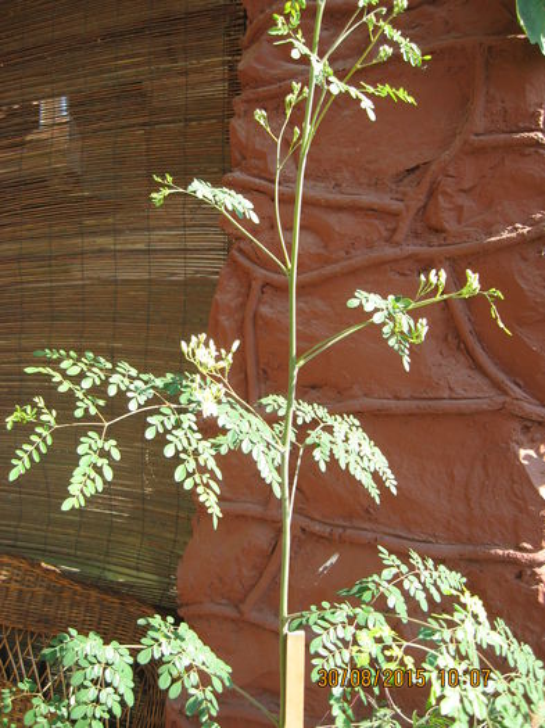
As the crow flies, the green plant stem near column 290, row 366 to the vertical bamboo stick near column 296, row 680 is 0.4m.
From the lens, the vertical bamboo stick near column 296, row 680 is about 1.3m away.
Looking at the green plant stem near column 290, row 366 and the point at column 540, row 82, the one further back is the point at column 540, row 82.
